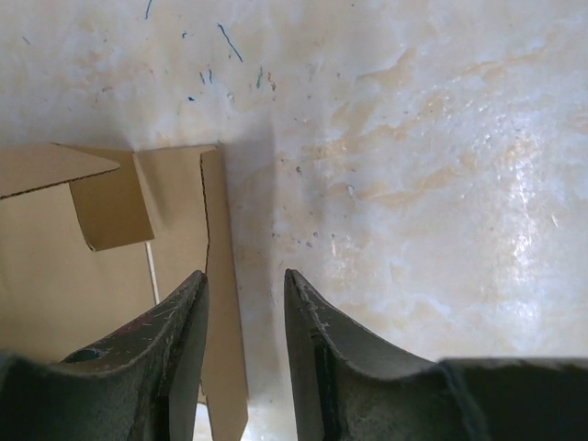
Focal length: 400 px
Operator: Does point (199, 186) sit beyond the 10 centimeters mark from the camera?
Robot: Yes.
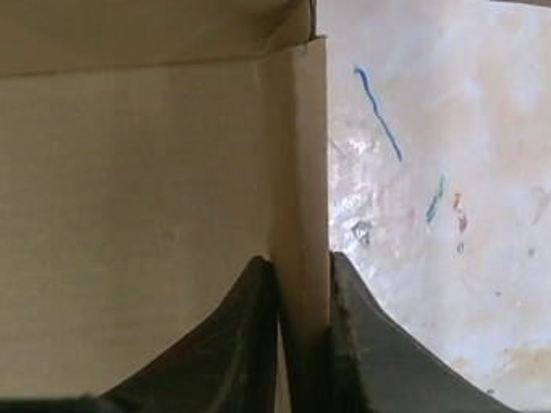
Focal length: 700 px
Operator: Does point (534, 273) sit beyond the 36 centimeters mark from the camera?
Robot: No.
